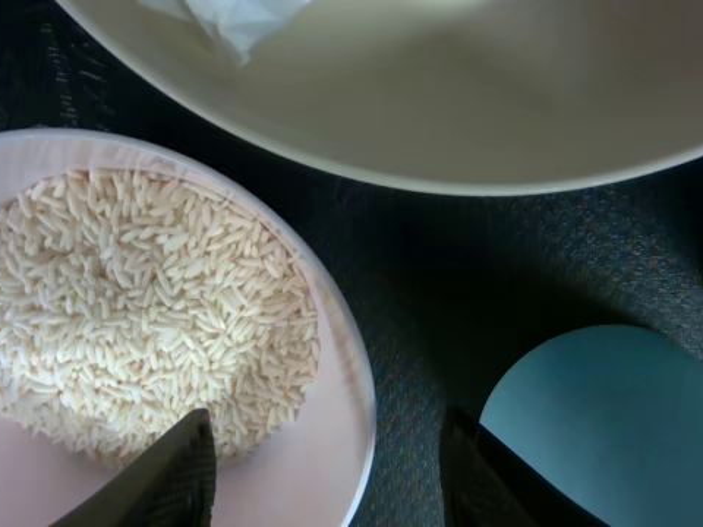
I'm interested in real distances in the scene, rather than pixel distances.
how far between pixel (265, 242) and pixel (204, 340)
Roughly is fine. 32 mm
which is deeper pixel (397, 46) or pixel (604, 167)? Pixel (397, 46)
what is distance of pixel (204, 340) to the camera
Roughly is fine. 128 mm
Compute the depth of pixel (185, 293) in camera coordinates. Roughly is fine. 124 mm
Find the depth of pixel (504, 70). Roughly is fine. 121 mm
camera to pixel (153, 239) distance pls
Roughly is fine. 118 mm
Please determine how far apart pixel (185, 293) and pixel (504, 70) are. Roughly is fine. 100 mm
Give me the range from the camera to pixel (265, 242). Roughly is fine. 125 mm
